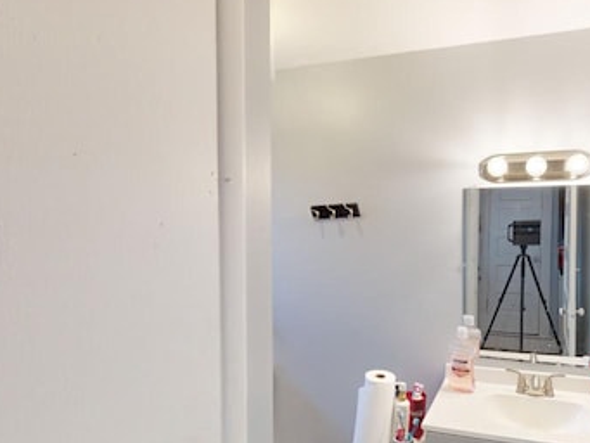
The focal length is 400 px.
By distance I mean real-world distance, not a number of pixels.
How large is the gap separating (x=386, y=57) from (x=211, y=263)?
1495 millimetres

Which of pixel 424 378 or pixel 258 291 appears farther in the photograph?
pixel 424 378

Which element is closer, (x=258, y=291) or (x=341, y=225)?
(x=258, y=291)

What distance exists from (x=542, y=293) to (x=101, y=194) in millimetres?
1602

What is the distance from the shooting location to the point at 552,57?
144cm

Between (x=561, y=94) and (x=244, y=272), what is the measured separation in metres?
1.48

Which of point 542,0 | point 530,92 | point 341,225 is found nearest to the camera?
point 542,0

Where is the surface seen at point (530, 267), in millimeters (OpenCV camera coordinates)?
(990, 192, 1508)

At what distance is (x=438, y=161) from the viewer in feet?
5.51

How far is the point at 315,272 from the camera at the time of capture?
1981 millimetres

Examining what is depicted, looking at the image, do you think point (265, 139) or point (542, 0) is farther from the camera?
point (542, 0)

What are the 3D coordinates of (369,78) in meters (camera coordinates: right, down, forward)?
(0.36, -0.65, 1.85)

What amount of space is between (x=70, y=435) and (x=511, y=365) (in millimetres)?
1587

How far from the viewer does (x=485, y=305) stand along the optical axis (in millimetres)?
1581

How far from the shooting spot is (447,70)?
166cm

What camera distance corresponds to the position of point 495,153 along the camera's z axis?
5.13ft

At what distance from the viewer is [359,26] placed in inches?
63.1

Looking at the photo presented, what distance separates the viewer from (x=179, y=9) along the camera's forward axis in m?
0.63

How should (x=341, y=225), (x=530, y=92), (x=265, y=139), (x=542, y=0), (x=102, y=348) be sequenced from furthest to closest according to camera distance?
(x=341, y=225) > (x=530, y=92) > (x=542, y=0) > (x=265, y=139) > (x=102, y=348)

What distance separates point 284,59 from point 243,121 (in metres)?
1.43

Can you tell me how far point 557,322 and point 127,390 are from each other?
158 centimetres

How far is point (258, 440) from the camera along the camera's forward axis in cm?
74

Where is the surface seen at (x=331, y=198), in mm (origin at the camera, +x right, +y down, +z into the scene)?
(199, -110, 1943)
